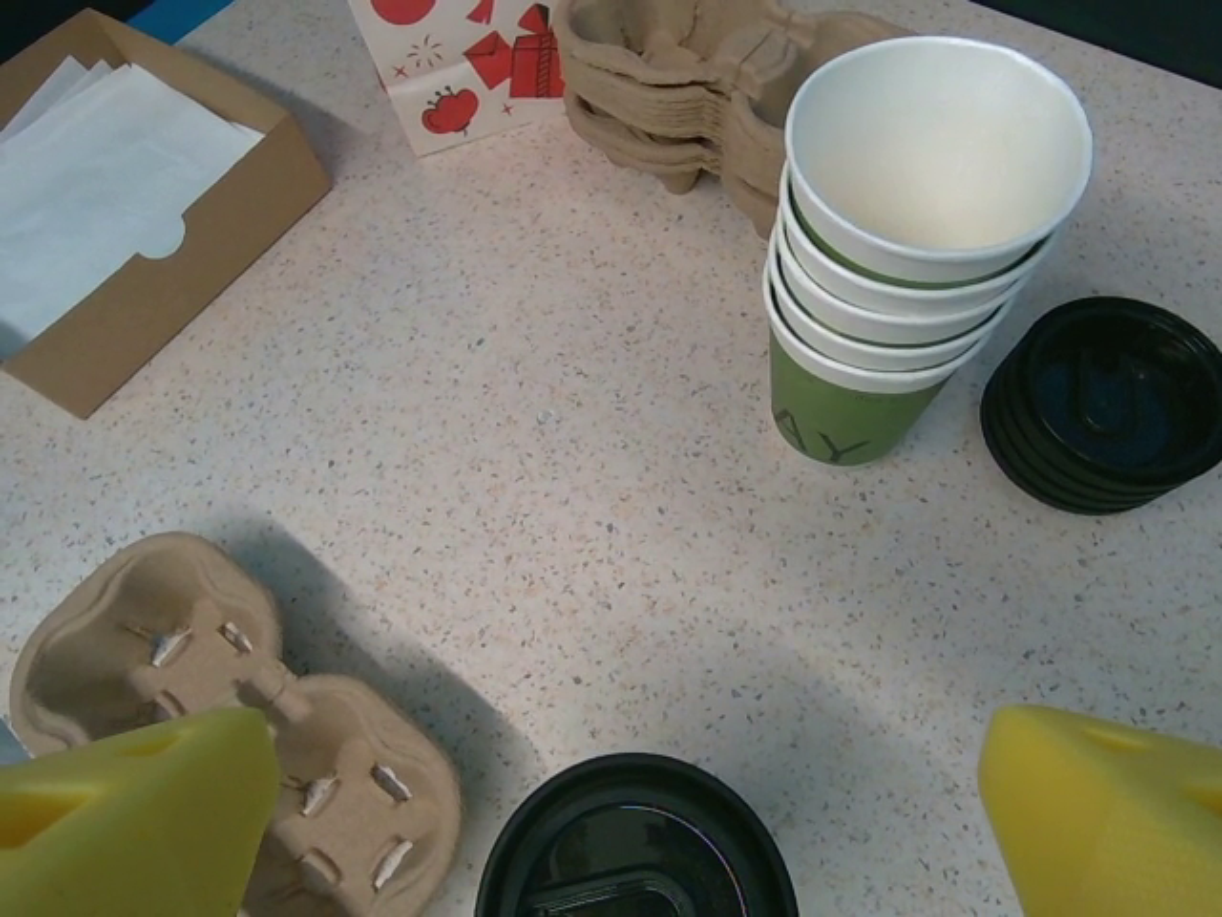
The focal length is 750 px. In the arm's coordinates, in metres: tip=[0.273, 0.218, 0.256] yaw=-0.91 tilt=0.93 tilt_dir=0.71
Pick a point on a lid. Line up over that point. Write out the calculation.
Lid: pixel (636, 841)
Going straight down, the gripper lands at: (660, 799)
Error right in the picture ≈ -0.007 m
Error up in the picture ≈ -0.011 m
Picture right, in the arm's axes = (cos(yaw), sin(yaw)) = (cos(-0.91), sin(-0.91)) = (0.614, -0.790)
Picture up, in the arm's axes = (-sin(yaw), cos(yaw)) = (0.790, 0.614)
Move = error right · picture right + error up · picture up = -0.007 · (0.614, -0.790) + (-0.011) · (0.790, 0.614) = (-0.013, -0.001) m
Target = tip + move = (0.273, 0.218) + (-0.013, -0.001) = (0.260, 0.217) m
Distance to move = √((-0.013)² + (-0.001)²) = 0.013 m
Lined up before the move (within 0.02 m)? 0.013 < 0.02, so yes
